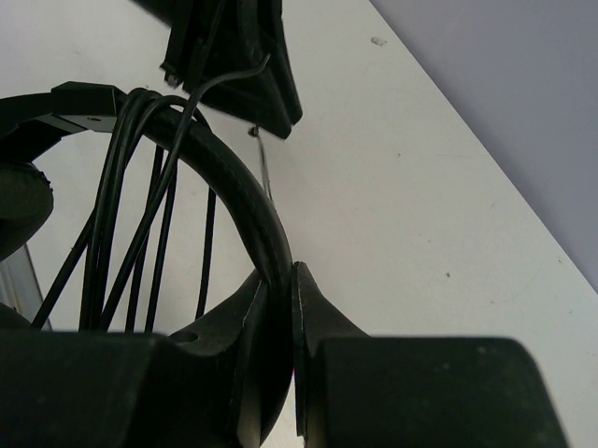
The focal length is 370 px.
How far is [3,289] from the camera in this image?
40.7 cm

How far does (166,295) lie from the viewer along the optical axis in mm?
439

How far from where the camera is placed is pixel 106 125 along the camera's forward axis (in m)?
0.133

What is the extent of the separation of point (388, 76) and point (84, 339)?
0.730m

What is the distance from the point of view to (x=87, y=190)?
1.550 feet

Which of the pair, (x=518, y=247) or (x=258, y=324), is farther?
(x=518, y=247)

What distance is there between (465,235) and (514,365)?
580mm

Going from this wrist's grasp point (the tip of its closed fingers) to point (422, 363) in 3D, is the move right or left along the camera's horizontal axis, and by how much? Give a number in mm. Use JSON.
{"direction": "right", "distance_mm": 17}

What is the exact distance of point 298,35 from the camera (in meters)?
0.673

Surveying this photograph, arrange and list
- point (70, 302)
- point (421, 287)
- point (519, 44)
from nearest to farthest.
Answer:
point (70, 302)
point (421, 287)
point (519, 44)

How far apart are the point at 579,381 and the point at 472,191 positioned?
30.7cm

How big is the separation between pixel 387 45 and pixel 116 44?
1.602 feet

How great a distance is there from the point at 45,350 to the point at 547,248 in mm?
693

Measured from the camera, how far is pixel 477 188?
60.6 centimetres

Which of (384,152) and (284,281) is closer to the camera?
(284,281)

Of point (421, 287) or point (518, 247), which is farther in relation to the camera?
point (518, 247)

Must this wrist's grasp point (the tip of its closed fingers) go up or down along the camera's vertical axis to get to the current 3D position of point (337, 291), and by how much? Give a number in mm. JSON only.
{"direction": "down", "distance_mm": 66}

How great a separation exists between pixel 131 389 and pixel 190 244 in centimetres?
45.8

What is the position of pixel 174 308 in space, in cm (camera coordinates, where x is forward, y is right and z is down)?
(43.5, -14.9, 9.4)

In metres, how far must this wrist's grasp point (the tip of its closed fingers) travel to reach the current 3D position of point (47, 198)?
0.105

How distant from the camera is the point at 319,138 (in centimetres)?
58.4

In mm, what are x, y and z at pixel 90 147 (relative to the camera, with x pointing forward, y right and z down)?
(498, -287, -112)

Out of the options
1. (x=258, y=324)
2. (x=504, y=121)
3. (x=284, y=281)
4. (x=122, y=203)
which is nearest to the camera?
(x=258, y=324)

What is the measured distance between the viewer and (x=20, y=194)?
14.2cm

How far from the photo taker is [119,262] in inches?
17.41

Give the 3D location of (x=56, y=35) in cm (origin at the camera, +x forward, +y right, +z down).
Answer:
(56.3, -37.8, -30.2)

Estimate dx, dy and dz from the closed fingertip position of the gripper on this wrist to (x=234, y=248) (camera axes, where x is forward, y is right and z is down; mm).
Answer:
(332, -78, 9)
